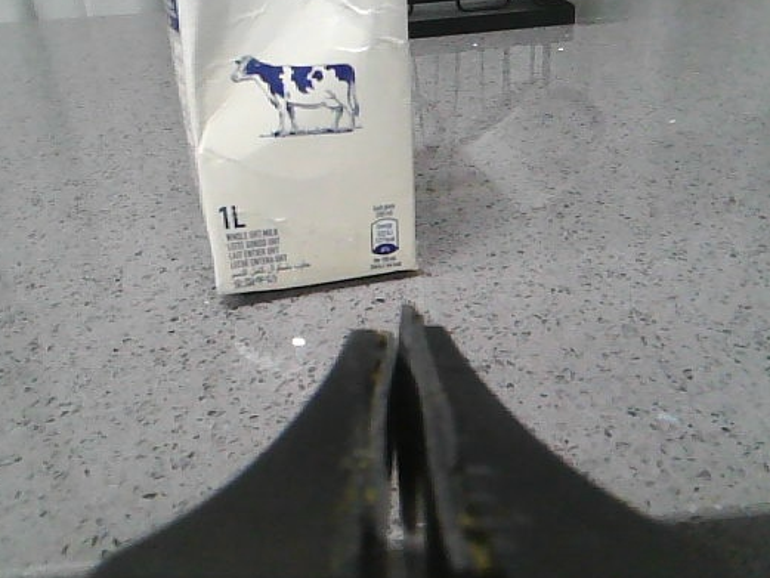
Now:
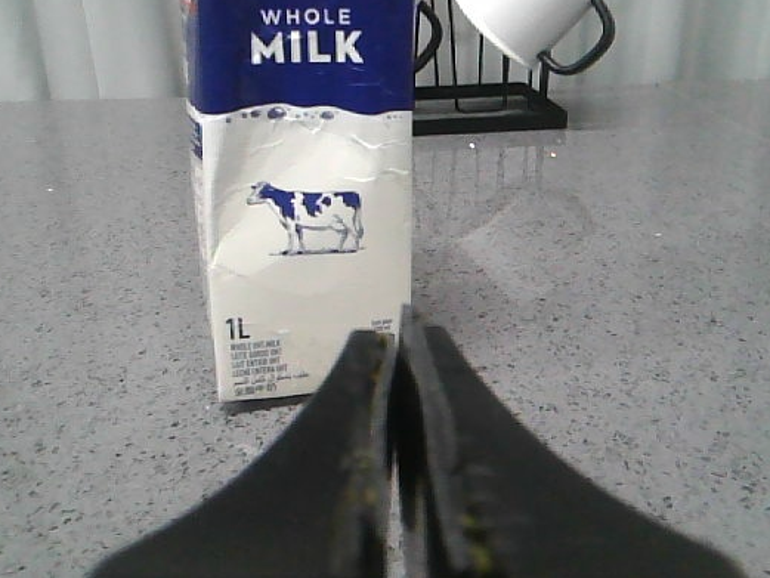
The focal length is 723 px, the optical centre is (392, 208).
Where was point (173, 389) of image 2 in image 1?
[171, 286]
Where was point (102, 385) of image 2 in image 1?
[98, 285]
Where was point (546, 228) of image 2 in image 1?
[554, 120]
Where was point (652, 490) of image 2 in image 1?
[671, 363]
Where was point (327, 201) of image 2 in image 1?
[318, 76]
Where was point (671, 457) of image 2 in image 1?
[690, 330]
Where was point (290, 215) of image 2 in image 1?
[279, 92]
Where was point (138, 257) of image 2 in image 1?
[131, 165]
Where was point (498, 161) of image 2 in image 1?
[504, 59]
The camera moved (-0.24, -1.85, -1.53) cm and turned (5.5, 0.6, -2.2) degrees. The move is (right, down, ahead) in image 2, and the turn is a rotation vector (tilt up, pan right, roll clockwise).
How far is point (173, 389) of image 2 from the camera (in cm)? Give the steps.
Match in image 1: (171, 286)
Lens distortion: small
Without the rotation = (171, 286) rotated by (-5.5, -0.6, 2.2) degrees = (155, 349)
Shift in y = 349 − 389 = -40 px
Pixels from centre = 349 − 208 = 141 px
Depth = (focal length × move down − pixels from centre × move ahead) ÷ shift = (723 × (-1.85) − 141 × (-1.53)) ÷ (-40) = (-1337.55 − (-215.73)) ÷ (-40) = -1121.82 ÷ (-40) = 28.0 cm
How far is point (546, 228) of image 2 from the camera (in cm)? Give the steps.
Match in image 1: (554, 120)
Lens distortion: small
Without the rotation = (554, 120) rotated by (-5.5, -0.6, 2.2) degrees = (547, 196)
Shift in y = 196 − 228 = -32 px
Pixels from centre = 196 − 208 = -12 px
Depth = (focal length × move down − pixels from centre × move ahead) ÷ shift = (723 × (-1.85) − (-12) × (-1.53)) ÷ (-32) = (-1337.55 − 18.36) ÷ (-32) = -1355.91 ÷ (-32) = 42.4 cm
